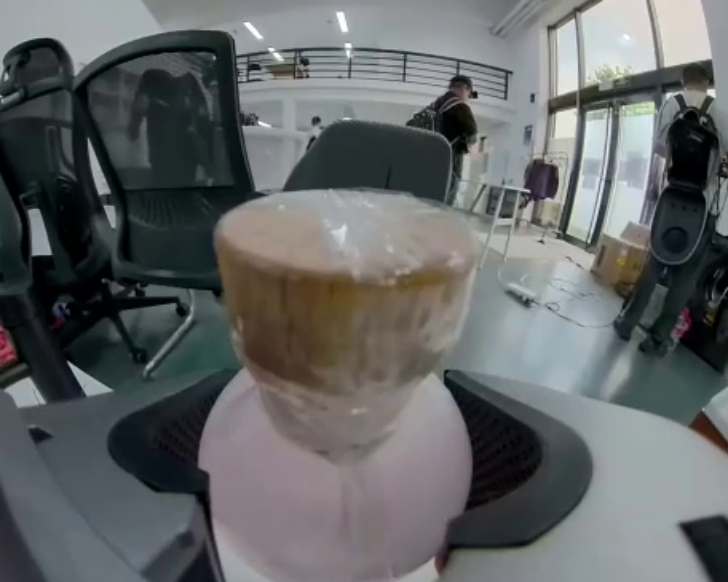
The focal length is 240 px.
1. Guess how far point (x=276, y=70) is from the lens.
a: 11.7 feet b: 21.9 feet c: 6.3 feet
a
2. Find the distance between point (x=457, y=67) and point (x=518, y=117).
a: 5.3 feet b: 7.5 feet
a
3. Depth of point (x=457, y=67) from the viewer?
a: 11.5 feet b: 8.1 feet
a
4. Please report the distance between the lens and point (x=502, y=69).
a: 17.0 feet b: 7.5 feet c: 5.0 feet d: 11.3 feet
d
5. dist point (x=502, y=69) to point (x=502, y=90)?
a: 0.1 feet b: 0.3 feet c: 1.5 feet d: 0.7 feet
c
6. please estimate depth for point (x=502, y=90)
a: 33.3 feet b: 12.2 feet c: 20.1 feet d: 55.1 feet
b
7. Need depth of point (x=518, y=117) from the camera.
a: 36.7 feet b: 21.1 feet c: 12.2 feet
c
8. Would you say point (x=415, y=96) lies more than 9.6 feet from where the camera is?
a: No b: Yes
b
